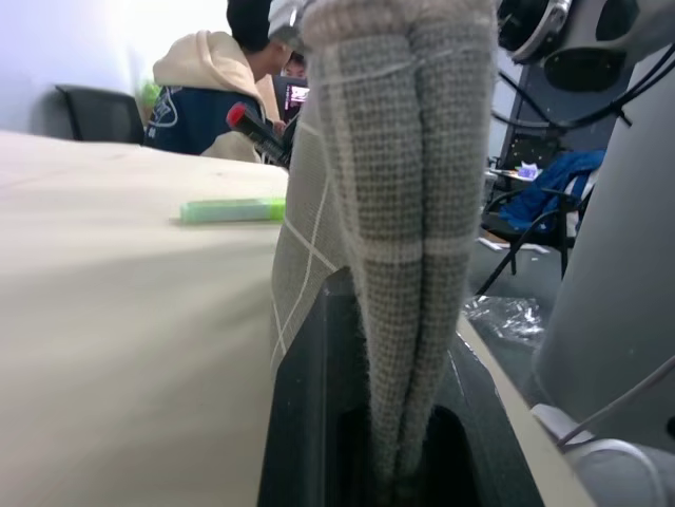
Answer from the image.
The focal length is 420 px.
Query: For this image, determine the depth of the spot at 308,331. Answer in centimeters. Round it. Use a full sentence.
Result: The distance between the lens and the spot at 308,331 is 7 centimeters.
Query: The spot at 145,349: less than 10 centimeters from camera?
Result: No.
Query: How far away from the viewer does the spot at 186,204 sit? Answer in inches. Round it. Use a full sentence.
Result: The camera sees the spot at 186,204 at a depth of 15 inches.
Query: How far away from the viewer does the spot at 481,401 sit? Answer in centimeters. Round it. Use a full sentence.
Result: The spot at 481,401 lies at roughly 6 centimeters from the camera.
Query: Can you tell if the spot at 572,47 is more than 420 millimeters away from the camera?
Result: No.
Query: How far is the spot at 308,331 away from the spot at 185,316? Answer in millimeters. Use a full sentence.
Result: As the crow flies, the spot at 308,331 to the spot at 185,316 is 174 millimeters.
